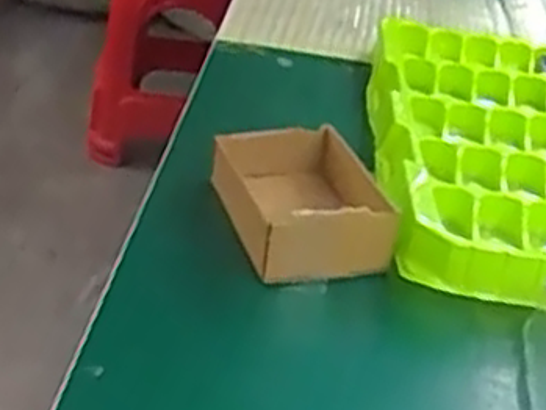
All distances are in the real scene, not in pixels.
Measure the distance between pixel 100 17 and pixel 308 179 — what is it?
2.159 meters

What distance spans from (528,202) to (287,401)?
241 mm

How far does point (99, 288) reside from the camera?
1.814 metres

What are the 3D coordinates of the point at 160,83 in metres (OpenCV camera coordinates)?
(-0.264, -0.285, 2.385)

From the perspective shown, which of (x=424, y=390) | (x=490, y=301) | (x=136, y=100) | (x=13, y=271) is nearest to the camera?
(x=424, y=390)

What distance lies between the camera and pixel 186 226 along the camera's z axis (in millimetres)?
633

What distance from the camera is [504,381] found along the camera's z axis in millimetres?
532

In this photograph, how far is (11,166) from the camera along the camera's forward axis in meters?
2.211

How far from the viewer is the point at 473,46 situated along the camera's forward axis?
888mm

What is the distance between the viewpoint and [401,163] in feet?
2.145

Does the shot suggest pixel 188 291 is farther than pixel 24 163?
No

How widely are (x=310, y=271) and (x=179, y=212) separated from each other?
11.0cm

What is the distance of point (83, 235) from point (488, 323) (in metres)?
1.470

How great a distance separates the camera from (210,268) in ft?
1.958

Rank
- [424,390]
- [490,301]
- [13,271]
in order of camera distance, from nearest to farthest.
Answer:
[424,390]
[490,301]
[13,271]

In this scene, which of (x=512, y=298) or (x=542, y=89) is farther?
(x=542, y=89)

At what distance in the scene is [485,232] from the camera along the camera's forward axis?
0.632 meters

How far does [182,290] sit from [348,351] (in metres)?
0.102

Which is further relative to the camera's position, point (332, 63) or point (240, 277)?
point (332, 63)

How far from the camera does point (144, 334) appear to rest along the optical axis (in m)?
0.531

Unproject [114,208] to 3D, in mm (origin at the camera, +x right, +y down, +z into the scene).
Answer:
(-319, 8, 2053)

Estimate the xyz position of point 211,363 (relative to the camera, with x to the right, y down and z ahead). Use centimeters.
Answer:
(-3.1, 8.1, 51.7)
